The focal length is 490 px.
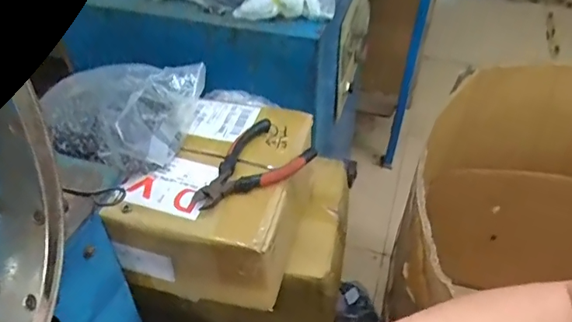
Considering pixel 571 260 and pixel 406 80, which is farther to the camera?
pixel 406 80

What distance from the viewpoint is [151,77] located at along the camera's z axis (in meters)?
0.600

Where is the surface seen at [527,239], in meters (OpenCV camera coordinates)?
(0.533, 0.173, 1.092)

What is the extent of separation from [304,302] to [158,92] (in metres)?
0.336

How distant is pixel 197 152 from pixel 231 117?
0.258 feet

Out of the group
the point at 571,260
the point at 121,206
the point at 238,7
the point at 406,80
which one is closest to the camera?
the point at 121,206

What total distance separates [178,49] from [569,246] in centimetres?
92.3

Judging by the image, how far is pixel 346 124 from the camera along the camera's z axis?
4.893 ft

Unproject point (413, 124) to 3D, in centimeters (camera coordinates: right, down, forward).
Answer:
(40.5, -11.4, 156.3)

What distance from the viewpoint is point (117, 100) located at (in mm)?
567

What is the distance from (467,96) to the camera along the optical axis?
89.5 cm

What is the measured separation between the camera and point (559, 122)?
3.222 feet

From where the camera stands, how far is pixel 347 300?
1124mm

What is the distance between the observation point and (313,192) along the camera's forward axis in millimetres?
739

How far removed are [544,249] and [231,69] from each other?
822mm

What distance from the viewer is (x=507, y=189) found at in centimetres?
100.5

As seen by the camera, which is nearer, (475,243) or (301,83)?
(301,83)

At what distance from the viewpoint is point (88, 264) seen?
472 mm

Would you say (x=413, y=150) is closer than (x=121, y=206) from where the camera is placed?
No

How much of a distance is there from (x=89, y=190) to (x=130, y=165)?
0.088 metres

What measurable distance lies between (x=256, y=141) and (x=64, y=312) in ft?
0.905

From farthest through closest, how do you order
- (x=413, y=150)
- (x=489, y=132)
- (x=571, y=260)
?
1. (x=413, y=150)
2. (x=571, y=260)
3. (x=489, y=132)

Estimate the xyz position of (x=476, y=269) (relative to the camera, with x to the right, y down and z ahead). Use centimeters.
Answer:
(46.7, 26.6, 121.4)
